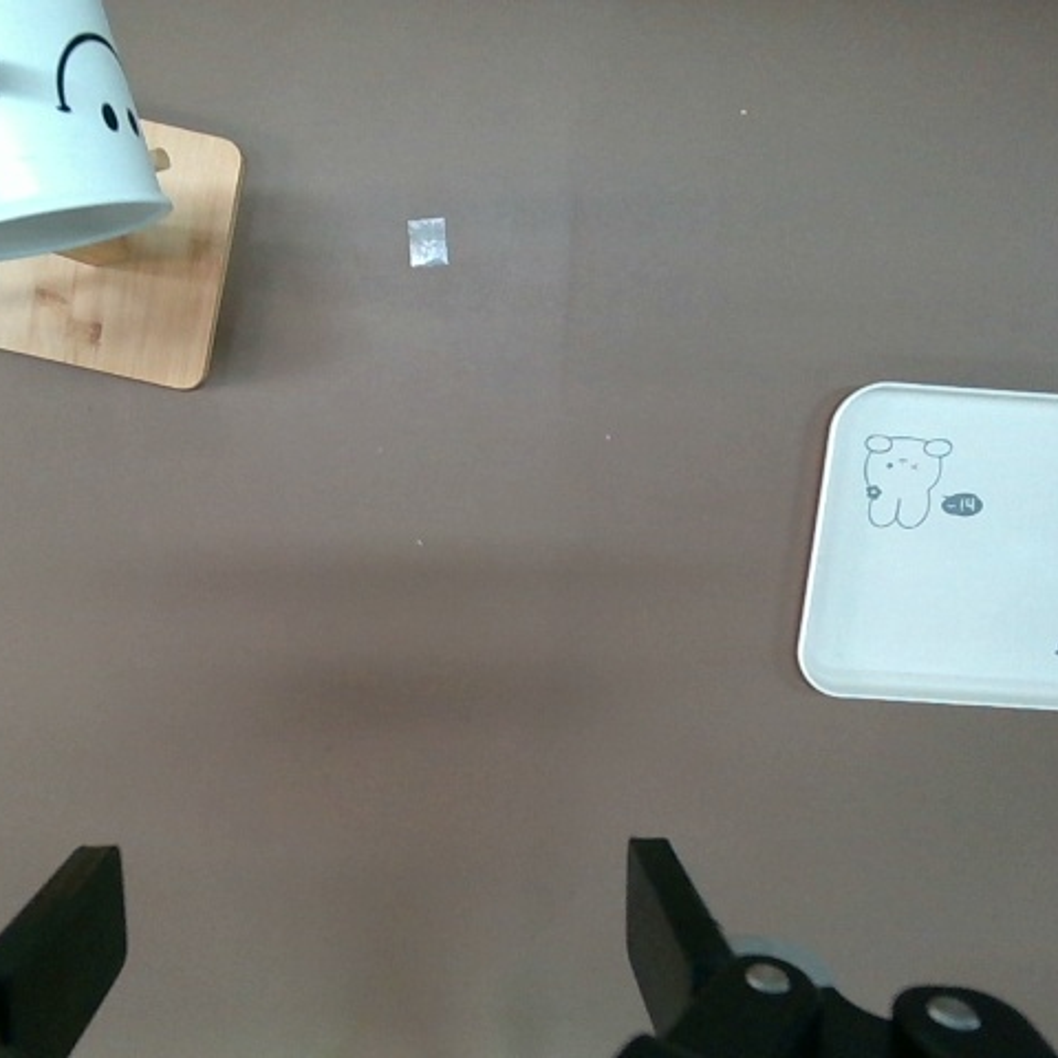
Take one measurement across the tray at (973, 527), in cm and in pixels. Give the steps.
True span ≈ 22.0 cm
Edge pixels: (963, 704), (983, 392)
Span in the image = √((983 - 963)² + (704 - 392)²) = 313 px
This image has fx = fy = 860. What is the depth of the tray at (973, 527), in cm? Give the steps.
Depth = focal length × true span / span in the image = 860 × 22.0 / 313 = 60.4 cm
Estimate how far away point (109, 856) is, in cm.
14.7
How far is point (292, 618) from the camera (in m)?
0.600
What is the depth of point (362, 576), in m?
0.594
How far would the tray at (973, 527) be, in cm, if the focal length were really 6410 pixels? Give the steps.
Depth = focal length × true span / span in the image = 6410 × 22.0 / 313 = 450.5 cm
